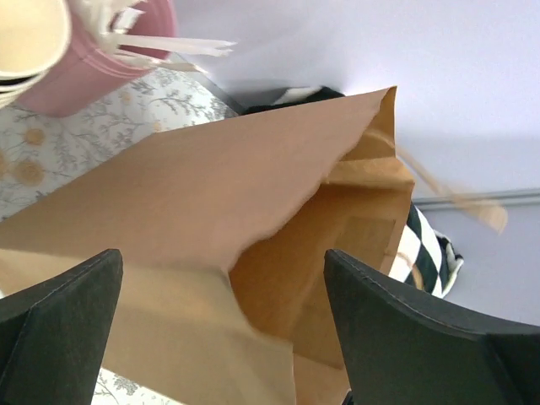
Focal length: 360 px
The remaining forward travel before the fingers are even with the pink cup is 19.5 centimetres.
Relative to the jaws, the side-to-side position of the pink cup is 11.7 centimetres to the left.
